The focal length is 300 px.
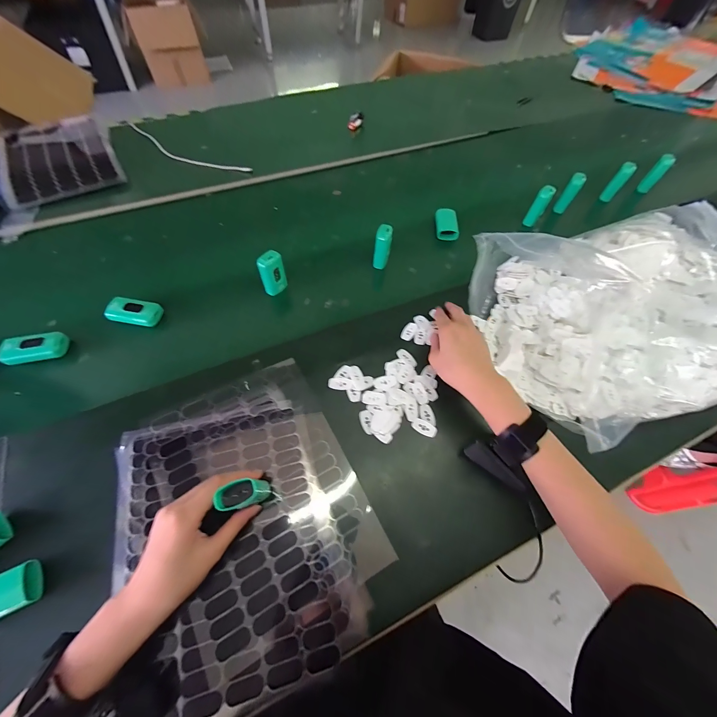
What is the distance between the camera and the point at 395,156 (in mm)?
691

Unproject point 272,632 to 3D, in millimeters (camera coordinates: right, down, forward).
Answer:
(-80, 254, 280)

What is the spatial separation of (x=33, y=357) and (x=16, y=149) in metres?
0.523

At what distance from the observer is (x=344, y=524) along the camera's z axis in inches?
12.94

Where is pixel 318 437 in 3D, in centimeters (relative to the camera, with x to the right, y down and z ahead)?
(-4.8, 9.5, 36.8)

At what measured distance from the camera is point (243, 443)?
35.7cm

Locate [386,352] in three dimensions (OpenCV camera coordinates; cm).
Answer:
(4.1, -0.9, 43.4)

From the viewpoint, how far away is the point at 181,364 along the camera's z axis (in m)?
0.478

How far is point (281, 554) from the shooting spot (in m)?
0.309

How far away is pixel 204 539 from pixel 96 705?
123 millimetres

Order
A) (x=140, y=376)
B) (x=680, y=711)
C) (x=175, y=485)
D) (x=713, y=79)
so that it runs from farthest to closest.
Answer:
(x=713, y=79) > (x=140, y=376) > (x=175, y=485) > (x=680, y=711)

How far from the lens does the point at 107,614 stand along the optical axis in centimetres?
25.2

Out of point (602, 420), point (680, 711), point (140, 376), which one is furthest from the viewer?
point (140, 376)

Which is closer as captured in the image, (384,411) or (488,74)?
(384,411)

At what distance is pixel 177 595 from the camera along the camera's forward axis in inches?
10.23

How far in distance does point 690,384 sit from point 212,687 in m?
0.606

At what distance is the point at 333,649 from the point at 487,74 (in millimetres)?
1247

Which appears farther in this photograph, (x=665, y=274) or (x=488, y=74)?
(x=488, y=74)

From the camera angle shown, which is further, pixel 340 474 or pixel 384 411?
pixel 384 411

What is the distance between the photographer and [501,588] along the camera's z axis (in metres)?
0.798

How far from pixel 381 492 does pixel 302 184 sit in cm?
58.9

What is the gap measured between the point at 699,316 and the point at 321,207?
0.617 meters

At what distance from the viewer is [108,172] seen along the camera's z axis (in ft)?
1.933
